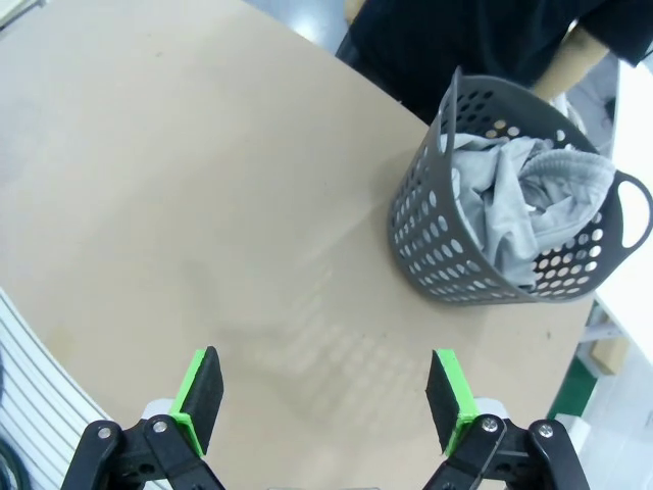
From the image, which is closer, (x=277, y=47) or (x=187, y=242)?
(x=187, y=242)

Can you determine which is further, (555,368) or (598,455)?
(598,455)

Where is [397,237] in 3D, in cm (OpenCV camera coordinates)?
(8.2, -2.1, 42.7)

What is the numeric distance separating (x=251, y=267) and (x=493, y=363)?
35.0 cm

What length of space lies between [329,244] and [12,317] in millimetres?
430

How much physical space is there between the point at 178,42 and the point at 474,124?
1.514 feet

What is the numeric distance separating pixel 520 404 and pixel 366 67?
60.8 cm

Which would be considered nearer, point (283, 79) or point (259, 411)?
point (259, 411)

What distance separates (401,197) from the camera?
40.2 cm

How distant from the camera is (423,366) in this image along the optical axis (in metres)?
0.443

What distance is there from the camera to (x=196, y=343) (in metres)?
0.395

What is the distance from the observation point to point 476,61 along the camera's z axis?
44.8 cm

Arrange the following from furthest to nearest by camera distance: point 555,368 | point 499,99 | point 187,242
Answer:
point 555,368 > point 187,242 > point 499,99

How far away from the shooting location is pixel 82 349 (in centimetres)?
36.1

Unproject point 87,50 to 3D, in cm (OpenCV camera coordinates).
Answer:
(-40.0, -34.2, 45.5)

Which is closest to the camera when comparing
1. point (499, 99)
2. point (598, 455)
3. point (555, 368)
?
point (499, 99)

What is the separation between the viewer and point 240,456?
1.224ft

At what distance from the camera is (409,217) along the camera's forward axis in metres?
0.376

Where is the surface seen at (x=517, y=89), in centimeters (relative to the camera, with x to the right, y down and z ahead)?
(20.3, -17.7, 33.0)

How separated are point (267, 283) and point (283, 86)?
0.290m

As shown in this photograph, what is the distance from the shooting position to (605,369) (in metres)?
1.130

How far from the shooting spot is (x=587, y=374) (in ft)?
3.802

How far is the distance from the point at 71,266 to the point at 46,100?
0.288 metres
